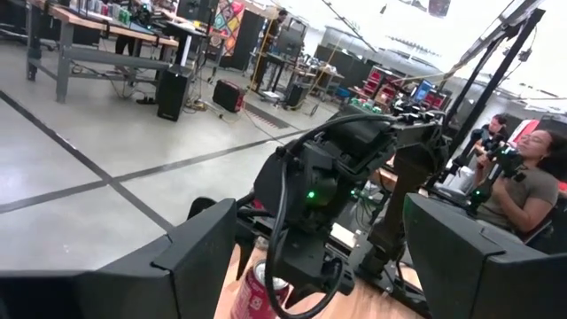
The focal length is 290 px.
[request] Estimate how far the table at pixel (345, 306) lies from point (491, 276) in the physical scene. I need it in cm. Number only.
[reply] 65.4
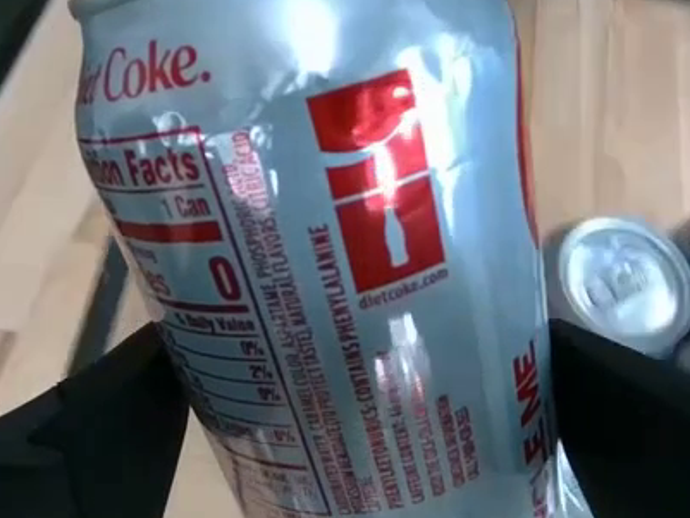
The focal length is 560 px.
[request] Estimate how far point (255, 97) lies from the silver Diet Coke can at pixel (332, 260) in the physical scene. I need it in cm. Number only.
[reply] 2.0
